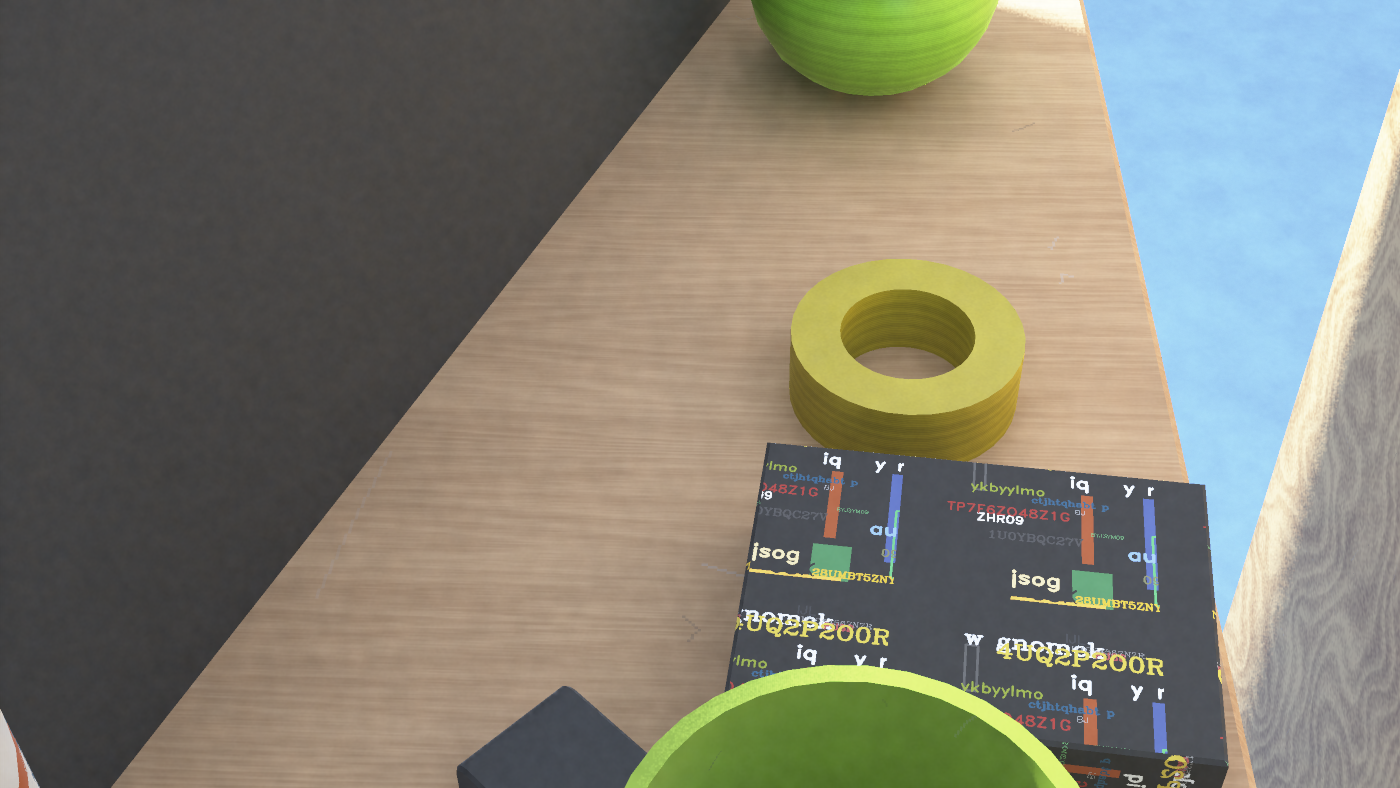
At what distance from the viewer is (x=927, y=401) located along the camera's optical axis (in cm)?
39.0

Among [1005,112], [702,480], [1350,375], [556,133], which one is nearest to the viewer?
[702,480]

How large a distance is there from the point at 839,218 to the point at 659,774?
253 millimetres

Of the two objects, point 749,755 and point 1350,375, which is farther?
point 1350,375

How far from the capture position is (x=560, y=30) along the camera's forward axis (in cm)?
44.0

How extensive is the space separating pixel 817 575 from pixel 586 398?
0.329ft

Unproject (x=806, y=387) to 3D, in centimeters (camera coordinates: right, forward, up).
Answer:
(2.5, 40.2, 0.2)

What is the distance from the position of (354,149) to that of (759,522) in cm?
11.6

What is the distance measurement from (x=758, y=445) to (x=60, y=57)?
0.190m

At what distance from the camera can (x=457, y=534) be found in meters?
0.389

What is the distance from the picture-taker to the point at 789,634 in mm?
331

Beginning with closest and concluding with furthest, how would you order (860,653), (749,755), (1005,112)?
(749,755)
(860,653)
(1005,112)

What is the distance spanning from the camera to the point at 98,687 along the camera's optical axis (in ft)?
1.078

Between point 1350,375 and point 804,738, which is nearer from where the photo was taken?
point 804,738

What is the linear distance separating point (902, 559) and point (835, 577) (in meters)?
0.014

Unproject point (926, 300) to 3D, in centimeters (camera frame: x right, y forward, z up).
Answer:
(5.5, 42.0, 2.3)

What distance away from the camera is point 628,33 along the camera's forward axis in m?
0.482

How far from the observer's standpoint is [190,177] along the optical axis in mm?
312

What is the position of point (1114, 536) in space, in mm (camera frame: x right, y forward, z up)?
(84, 348, -29)

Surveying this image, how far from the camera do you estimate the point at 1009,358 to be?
1.313 ft

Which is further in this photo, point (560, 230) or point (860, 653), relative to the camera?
point (560, 230)

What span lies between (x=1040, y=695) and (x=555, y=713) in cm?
9.2

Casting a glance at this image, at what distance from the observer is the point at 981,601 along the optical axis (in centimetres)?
33.6
